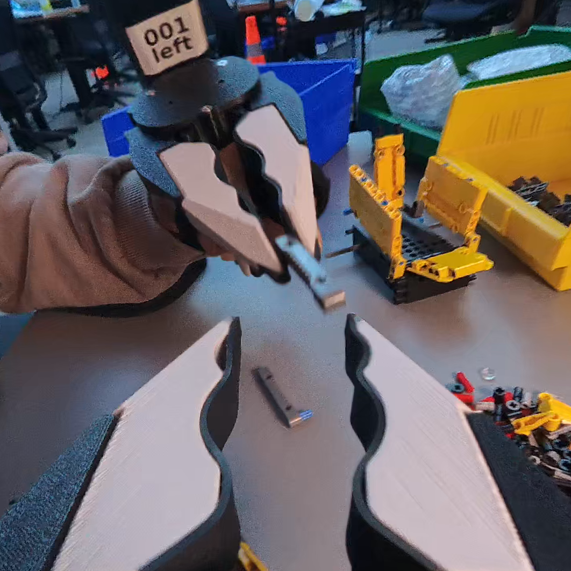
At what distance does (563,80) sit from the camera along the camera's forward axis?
45.1 cm

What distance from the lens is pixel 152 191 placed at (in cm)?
22.9

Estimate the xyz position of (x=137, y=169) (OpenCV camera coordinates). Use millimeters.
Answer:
(-73, -54, 232)

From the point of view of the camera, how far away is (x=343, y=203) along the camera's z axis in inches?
20.62

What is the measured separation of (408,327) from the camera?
12.58 inches

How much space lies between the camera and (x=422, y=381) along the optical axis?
0.100 m

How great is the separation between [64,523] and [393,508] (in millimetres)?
54

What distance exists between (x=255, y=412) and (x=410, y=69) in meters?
0.450

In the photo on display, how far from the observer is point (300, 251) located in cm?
18.0

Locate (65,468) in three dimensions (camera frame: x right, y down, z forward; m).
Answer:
(-0.040, 0.034, 0.076)

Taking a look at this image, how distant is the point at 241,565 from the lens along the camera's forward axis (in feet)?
0.608

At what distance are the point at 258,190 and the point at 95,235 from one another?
163mm

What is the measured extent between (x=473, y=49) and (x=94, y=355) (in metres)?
0.664

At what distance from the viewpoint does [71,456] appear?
79 millimetres

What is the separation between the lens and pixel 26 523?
2.56 inches

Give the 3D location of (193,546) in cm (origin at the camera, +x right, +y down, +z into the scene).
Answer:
(-1.4, 4.0, 6.1)
